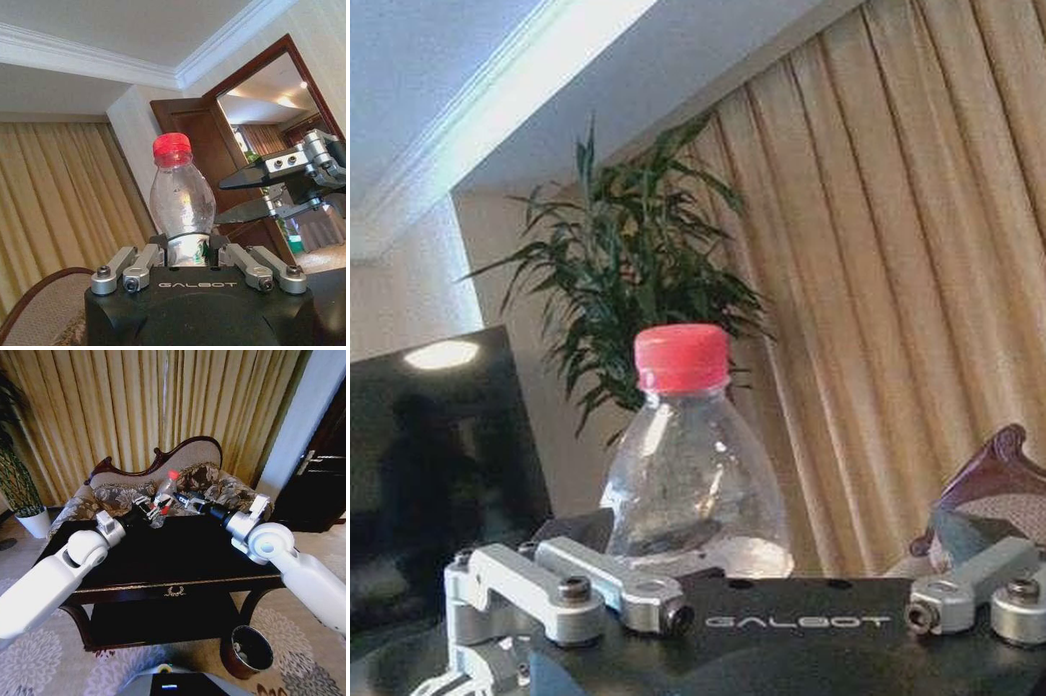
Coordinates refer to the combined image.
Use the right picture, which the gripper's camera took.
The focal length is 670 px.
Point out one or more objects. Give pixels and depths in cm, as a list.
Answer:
- bottle [689, 480]: 22.6 cm

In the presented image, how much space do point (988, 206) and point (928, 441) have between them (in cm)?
81.7

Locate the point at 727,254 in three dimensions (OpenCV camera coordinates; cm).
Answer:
(12.8, -38.6, 279.2)

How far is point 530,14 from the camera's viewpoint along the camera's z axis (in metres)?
2.17

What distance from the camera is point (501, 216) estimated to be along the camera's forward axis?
2908 millimetres

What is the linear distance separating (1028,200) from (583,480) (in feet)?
6.49

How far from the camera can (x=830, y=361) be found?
2.52 m

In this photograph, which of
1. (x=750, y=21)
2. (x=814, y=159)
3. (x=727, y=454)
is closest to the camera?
(x=727, y=454)

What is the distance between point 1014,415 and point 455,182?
2221mm

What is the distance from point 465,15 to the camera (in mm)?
2102

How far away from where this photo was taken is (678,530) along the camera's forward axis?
22.7cm

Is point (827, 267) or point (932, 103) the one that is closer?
point (932, 103)

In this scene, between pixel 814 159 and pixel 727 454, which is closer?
pixel 727 454

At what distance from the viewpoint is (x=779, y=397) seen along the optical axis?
8.844 feet

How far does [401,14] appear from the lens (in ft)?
6.63

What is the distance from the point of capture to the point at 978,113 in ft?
6.72

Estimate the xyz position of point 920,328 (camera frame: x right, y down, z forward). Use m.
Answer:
(0.764, -0.067, 2.263)

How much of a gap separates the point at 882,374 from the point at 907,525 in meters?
0.57
